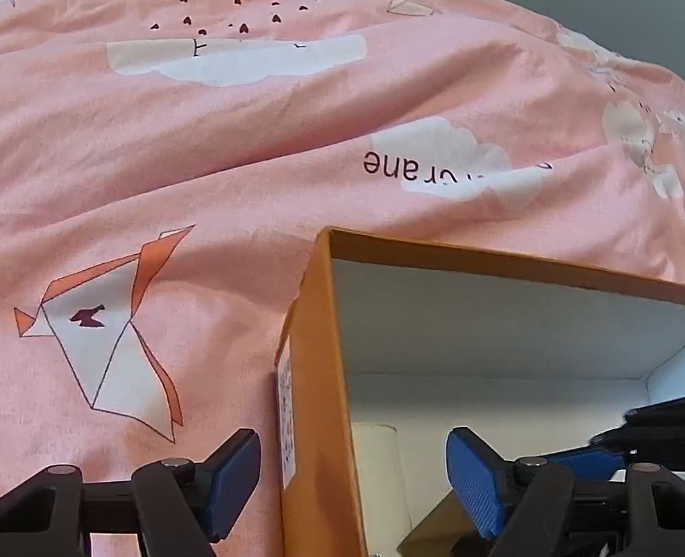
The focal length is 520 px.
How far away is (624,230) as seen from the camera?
1.304ft

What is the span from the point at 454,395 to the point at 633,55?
6.990ft

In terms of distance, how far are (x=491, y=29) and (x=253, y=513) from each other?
1.524 feet

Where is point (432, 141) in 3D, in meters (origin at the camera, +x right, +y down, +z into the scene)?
(0.068, -0.105, 0.385)

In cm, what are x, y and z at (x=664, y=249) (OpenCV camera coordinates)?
(30.9, -3.3, 43.2)

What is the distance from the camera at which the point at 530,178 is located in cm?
38.4

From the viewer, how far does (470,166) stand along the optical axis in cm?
39.4

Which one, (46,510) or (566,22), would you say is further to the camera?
(566,22)

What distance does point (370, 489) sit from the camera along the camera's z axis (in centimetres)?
21.9

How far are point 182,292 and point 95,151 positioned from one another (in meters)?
0.102

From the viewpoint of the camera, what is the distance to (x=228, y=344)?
0.256 meters

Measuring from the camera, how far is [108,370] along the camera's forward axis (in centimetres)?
21.5

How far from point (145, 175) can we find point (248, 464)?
21.1cm

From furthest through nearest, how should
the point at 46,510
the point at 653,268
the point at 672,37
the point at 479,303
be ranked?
the point at 672,37, the point at 653,268, the point at 479,303, the point at 46,510

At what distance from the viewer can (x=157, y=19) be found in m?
0.473

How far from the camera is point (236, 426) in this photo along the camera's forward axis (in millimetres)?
233

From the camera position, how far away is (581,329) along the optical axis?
0.892 feet

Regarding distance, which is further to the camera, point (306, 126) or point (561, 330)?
point (306, 126)

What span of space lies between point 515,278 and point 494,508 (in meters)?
0.152

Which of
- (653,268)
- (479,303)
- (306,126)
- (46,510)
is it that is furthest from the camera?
(653,268)

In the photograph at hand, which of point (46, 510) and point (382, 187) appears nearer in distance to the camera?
point (46, 510)

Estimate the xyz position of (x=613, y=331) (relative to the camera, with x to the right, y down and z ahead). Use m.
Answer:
(0.162, 0.029, 0.280)

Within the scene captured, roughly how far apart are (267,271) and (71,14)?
38.7 centimetres
